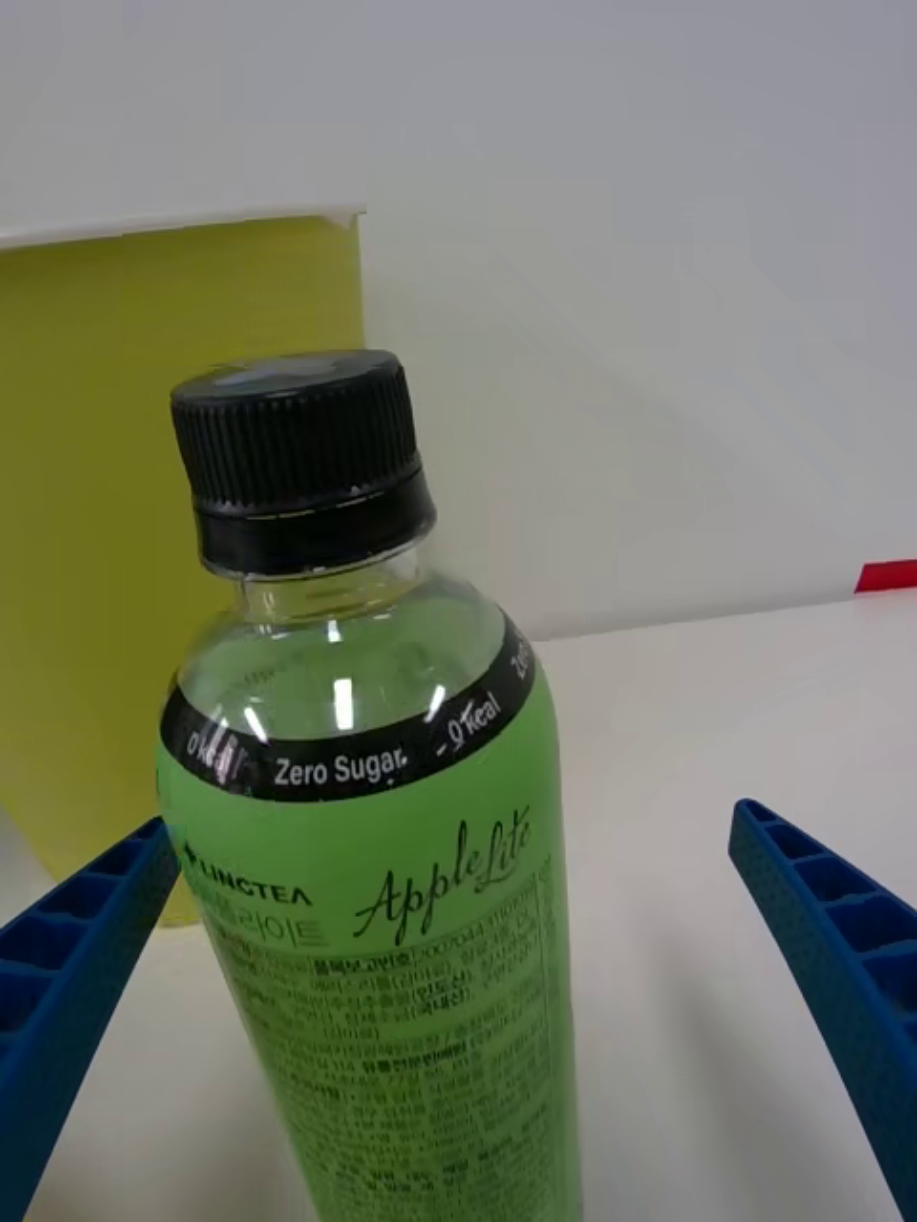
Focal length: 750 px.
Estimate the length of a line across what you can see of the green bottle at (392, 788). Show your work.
True size ≈ 5.6 cm
Opposite edges: (161, 800), (558, 780)
Apparent size = √((558 − 161)² + (800 − 780)²) = 398 px
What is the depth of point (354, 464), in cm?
8.8
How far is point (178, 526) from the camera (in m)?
0.203
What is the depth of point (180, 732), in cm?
10.0
